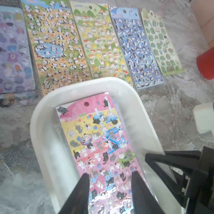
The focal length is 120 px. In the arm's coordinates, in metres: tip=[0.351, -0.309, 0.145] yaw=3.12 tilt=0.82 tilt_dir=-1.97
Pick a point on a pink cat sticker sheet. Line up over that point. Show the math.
Pink cat sticker sheet: pixel (90, 137)
Going straight down, the gripper lands at: (88, 162)
Gap right in the image ≈ 0.001 m
Gap up in the image ≈ 0.035 m
Image right, in the arm's axes = (cos(yaw), sin(yaw)) = (cos(3.12), sin(3.12)) = (-1.000, 0.022)
Image up, in the arm's axes = (-sin(yaw), cos(yaw)) = (-0.022, -1.000)
Move = gap right * image right + gap up * image up = 0.001 * (-1.000, 0.022) + 0.035 * (-0.022, -1.000) = (-0.002, -0.035) m
New position = tip + move = (0.351, -0.309) + (-0.002, -0.035) = (0.349, -0.344) m
Length of the move = sqrt((-0.002)^2 + (-0.035)^2) = 0.035 m
Lined up before the move (within 0.02 m)? 0.035 >= 0.02, so no
